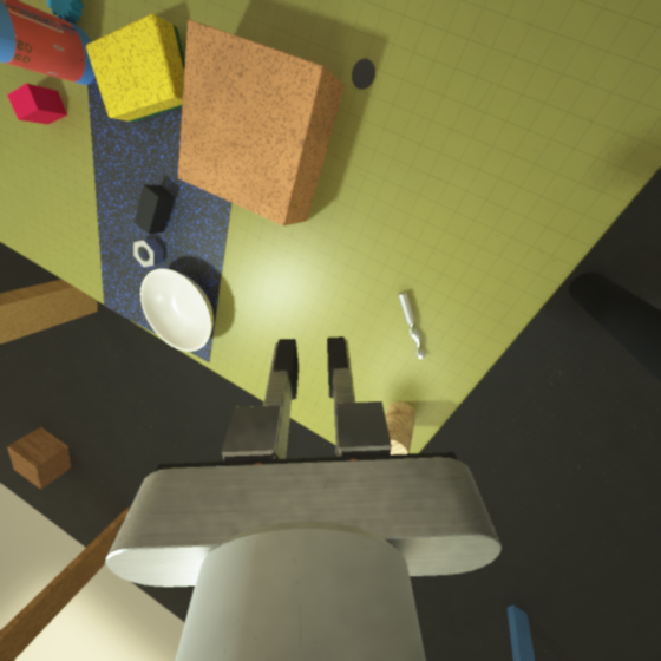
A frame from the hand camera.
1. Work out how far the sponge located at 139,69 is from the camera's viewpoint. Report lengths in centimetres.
Approx. 35.7 cm.
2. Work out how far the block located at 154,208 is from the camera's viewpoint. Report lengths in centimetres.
Approx. 43.4 cm.
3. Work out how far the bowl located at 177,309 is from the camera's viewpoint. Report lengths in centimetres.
Approx. 53.1 cm.
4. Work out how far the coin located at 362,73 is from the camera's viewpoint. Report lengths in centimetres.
Approx. 31.1 cm.
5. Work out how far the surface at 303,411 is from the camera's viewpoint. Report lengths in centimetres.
Approx. 52.7 cm.
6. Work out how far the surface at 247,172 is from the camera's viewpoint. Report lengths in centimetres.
Approx. 33.1 cm.
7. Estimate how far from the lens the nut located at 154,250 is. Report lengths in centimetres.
Approx. 47.9 cm.
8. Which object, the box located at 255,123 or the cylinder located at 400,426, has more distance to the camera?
The cylinder.
